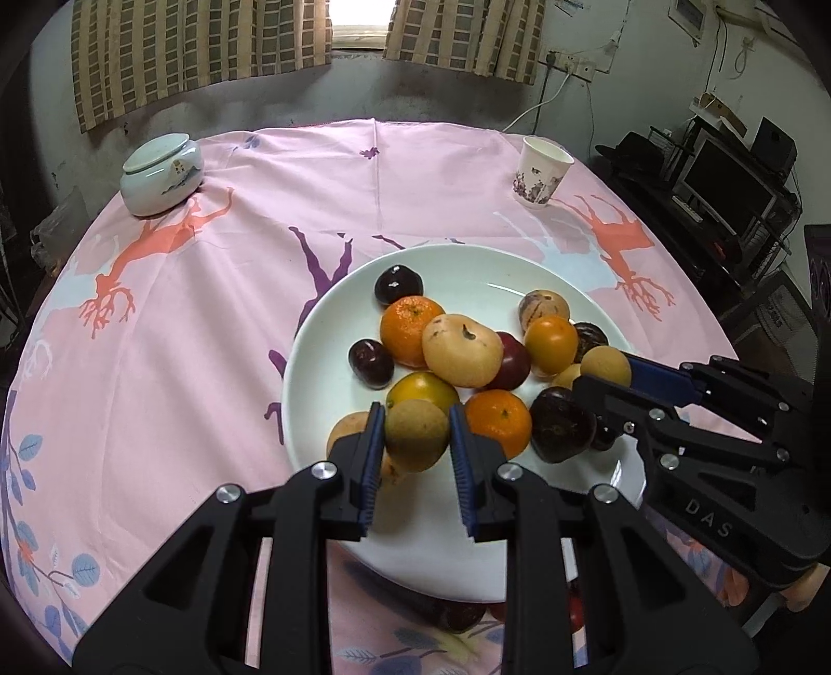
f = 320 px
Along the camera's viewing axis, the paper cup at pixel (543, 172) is 0.34 m out.
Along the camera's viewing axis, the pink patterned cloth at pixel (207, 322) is 0.22 m out.
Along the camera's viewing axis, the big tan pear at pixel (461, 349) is 0.16 m out.
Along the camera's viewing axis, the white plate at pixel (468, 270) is 0.26 m out.
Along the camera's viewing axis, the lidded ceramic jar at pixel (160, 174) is 0.27 m out.
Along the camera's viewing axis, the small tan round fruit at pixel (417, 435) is 0.11 m out.
